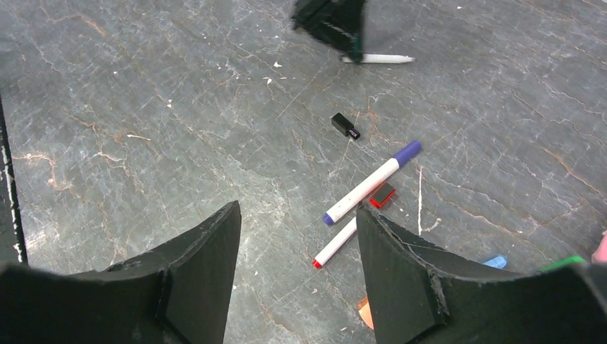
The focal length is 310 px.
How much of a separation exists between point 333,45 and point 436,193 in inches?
7.52

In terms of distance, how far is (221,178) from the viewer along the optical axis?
336 mm

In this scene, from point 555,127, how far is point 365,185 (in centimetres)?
19.8

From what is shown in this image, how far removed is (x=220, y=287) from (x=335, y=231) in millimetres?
197

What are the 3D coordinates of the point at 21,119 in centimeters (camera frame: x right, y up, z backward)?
(-37.8, 7.2, -41.3)

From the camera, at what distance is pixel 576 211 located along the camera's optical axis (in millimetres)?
273

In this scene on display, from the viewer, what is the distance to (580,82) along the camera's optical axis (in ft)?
1.039

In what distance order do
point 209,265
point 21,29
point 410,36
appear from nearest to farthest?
point 209,265
point 410,36
point 21,29

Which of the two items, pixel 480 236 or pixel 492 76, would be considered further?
pixel 492 76

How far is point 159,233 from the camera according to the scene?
323 millimetres

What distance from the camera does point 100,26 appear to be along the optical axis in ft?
1.507

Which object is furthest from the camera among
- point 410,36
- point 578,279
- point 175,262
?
point 410,36

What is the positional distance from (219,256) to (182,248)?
0.022m

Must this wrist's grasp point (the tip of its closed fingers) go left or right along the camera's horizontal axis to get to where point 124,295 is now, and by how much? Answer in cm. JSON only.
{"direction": "left", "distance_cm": 2.8}

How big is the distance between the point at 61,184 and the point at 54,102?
0.129m

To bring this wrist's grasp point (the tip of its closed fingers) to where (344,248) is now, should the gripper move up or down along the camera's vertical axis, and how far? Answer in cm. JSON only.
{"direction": "down", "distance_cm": 5.4}

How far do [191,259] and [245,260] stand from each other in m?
0.227

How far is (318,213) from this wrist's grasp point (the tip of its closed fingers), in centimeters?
16.0

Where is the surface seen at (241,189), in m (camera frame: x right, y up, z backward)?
(-0.064, -0.017, -0.328)

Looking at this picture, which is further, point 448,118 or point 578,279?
point 448,118

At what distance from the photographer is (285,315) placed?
0.277m

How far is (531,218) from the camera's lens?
0.908 ft

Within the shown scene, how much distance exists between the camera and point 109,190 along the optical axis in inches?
13.83

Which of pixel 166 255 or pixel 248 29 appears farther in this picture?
pixel 248 29

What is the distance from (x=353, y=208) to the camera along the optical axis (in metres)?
0.303

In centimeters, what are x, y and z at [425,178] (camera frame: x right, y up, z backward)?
(12.1, -0.6, -30.4)

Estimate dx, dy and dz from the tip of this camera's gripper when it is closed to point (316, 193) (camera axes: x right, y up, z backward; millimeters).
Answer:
(17, -4, -165)
